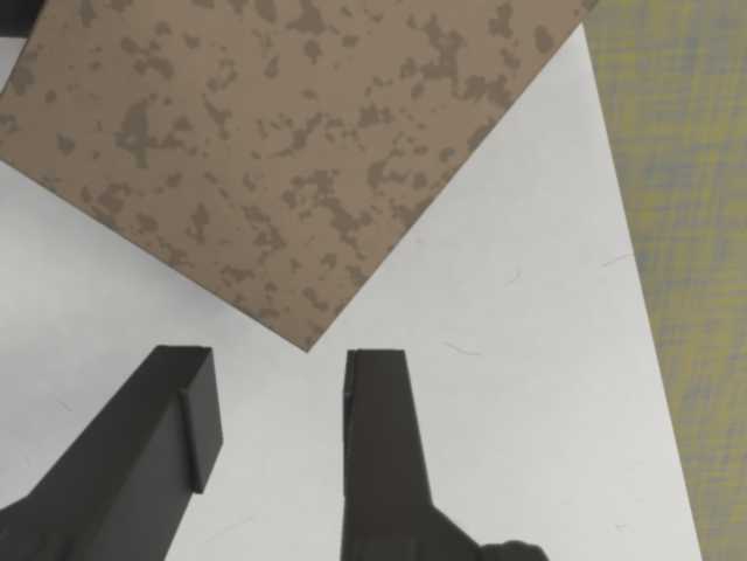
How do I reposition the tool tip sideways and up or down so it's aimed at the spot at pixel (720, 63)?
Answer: For a straight-on approach to the spot at pixel (720, 63), shift the end effector 0.108 m to the right and 0.063 m up.
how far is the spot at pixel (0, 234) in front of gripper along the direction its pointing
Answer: In the gripper's forward direction, the gap from the tips to the spot at pixel (0, 234) measures 0.049 m.
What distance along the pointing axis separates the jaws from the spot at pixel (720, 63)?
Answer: Only counting the approach direction, the spot at pixel (720, 63) is forward of the fingertip plane by 0.058 m.
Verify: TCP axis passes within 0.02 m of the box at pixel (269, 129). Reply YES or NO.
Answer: NO
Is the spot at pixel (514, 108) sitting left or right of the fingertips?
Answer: Relative to my fingers, the spot at pixel (514, 108) is on my right.
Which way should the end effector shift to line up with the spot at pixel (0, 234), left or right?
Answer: To center on the spot at pixel (0, 234), the arm must translate left.
